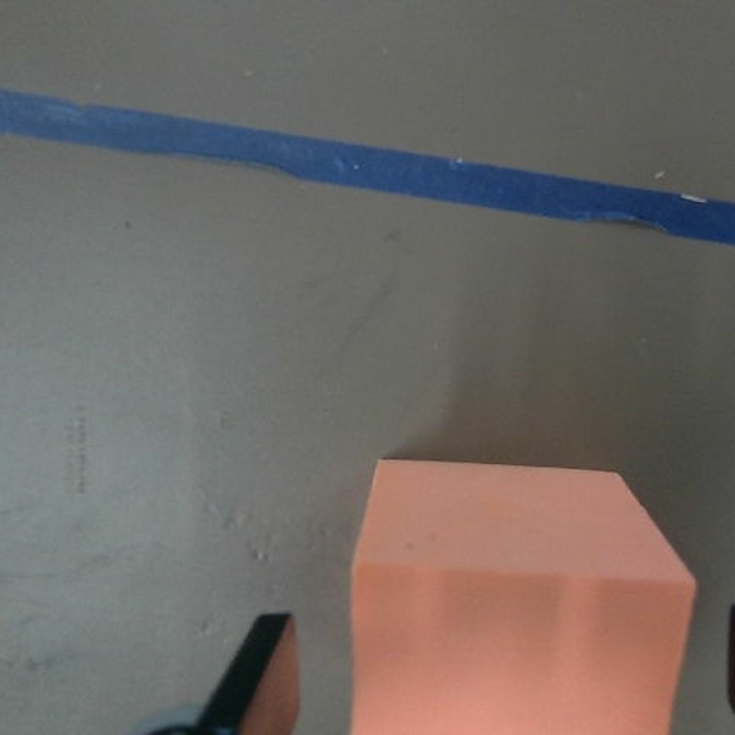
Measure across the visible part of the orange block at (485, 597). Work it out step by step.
Physical size ≈ 6.1 cm
Endpoints: (352, 597), (692, 597)
Size in the image = 692 - 352 = 340 px
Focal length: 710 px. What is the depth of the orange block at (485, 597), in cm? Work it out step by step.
Distance from the camera = focal length · physical size / size in the image = 710 · 6.1 / 340 = 12.7 cm
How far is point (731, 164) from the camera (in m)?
0.17
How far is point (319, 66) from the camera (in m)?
0.17
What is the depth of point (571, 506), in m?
0.16
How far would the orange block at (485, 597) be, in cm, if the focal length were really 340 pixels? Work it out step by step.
Distance from the camera = focal length · physical size / size in the image = 340 · 6.1 / 340 = 6.1 cm
